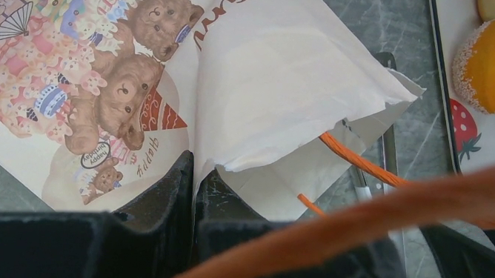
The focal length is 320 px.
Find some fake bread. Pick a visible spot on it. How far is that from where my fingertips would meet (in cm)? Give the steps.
Where the fingertips would meet: at (197, 158), depth: about 14.9 cm
Fake bread: at (484, 57), depth: about 37.4 cm
Forward = object depth - fingertip depth = 37.4 - 14.9 = 22.5 cm
Right of the fingertips: about 33.2 cm
Down from the fingertips: about -9.2 cm
Total distance = sqrt(forward^2 + right^2 + down^2) = sqrt(22.5^2 + 33.2^2 + (-9.2)^2) = 41.1 cm
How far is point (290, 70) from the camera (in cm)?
15.9
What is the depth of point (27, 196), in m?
0.307
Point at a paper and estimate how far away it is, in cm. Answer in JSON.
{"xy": [127, 53], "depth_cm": 28.6}
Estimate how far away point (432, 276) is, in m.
0.400
